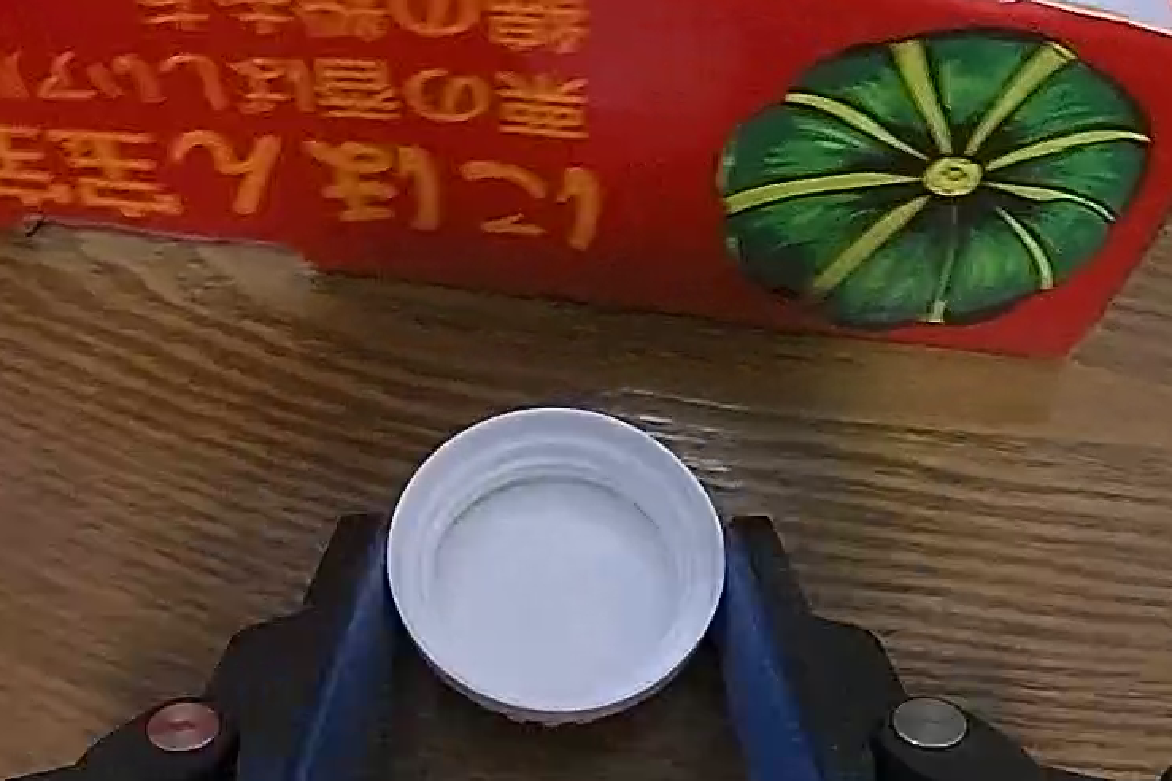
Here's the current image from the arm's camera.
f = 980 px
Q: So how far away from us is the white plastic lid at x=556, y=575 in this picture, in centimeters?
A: About 11.6 centimeters
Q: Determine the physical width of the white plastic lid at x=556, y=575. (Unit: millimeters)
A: About 41 millimeters
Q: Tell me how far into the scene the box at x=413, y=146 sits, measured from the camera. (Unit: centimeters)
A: About 13.1 centimeters
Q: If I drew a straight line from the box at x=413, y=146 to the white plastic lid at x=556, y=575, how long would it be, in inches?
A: About 2.3 inches
